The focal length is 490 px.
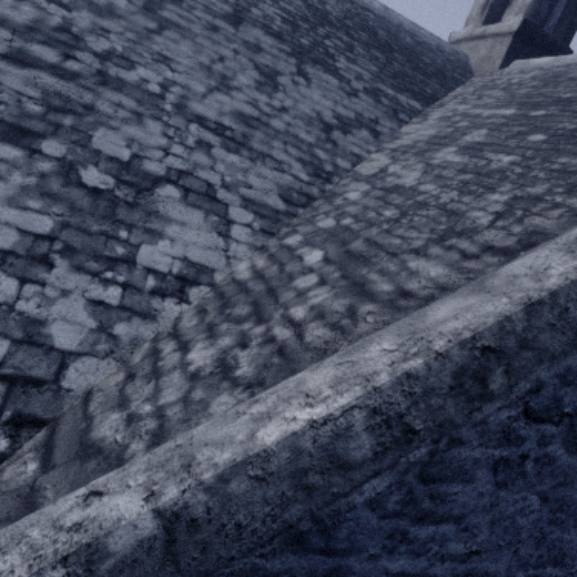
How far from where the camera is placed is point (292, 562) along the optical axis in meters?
2.09

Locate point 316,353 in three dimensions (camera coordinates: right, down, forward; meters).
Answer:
(0.15, 0.34, 2.74)

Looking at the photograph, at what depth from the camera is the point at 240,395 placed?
8.72 ft

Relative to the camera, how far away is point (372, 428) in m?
2.05

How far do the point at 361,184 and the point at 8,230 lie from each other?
3.19 m

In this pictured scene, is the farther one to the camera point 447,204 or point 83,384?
point 447,204

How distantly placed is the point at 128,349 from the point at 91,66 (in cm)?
264

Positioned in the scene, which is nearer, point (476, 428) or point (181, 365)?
point (476, 428)

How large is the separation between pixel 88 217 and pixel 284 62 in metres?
3.38

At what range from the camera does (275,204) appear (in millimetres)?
4663

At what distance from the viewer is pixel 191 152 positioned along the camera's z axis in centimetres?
440

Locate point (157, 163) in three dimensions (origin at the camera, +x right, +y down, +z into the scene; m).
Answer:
(-1.15, -1.10, 4.16)

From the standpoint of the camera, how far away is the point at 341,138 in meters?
5.63

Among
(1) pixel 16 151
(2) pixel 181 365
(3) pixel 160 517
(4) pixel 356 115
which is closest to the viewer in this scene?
(3) pixel 160 517

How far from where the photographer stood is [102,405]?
9.87 ft

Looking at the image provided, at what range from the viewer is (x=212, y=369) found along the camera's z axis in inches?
116

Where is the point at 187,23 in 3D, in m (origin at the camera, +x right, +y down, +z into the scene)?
(-1.13, -2.97, 5.12)

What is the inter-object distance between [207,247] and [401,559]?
2586 millimetres

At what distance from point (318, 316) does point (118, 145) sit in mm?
2356

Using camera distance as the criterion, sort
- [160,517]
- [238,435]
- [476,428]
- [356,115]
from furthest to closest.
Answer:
[356,115] > [476,428] > [238,435] > [160,517]

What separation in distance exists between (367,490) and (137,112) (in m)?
3.65

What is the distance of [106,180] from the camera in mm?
3846

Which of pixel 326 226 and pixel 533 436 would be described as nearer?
pixel 533 436
